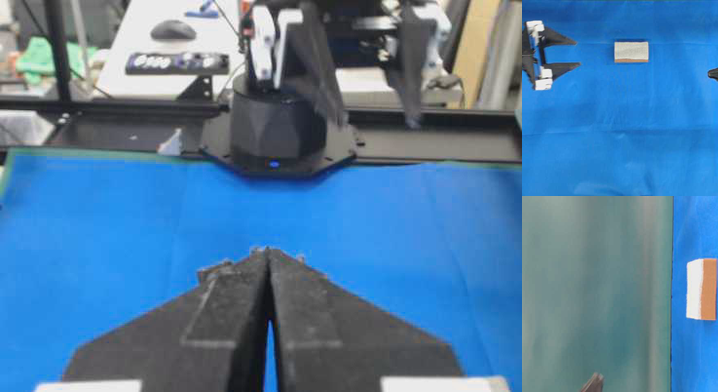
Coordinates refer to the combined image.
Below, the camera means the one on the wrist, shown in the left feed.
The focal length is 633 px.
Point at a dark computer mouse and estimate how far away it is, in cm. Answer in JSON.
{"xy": [174, 29], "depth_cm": 136.0}
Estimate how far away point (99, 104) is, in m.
0.96
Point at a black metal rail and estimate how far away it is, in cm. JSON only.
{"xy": [116, 102], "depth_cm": 95.8}
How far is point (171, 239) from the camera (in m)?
0.67
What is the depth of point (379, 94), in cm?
111.8
